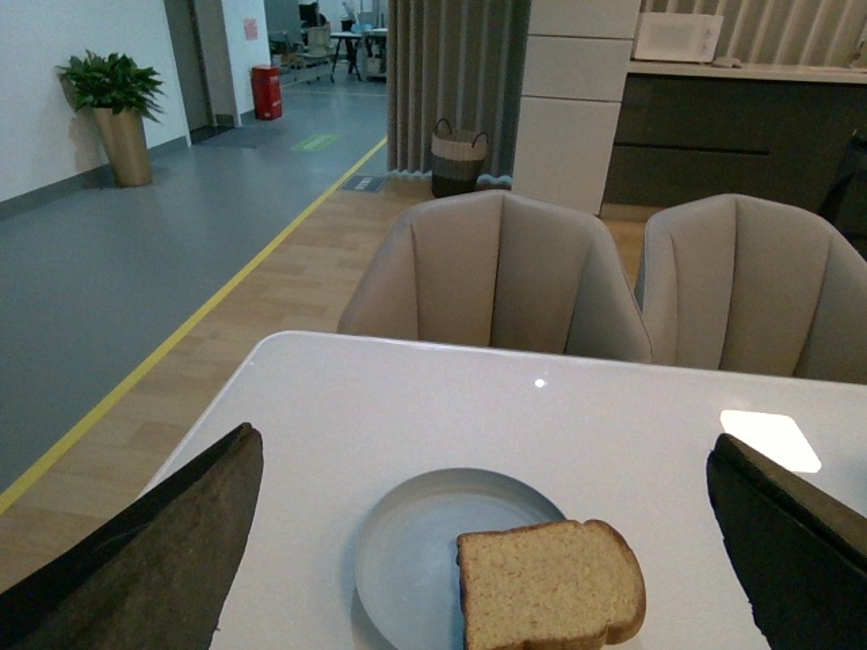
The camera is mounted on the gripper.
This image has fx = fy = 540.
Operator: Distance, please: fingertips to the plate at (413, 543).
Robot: approximately 41.9 cm
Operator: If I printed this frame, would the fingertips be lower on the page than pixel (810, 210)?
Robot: yes
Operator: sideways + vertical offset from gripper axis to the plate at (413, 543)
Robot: left 2.6 cm, down 33.7 cm
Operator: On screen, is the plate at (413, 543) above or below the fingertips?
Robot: below
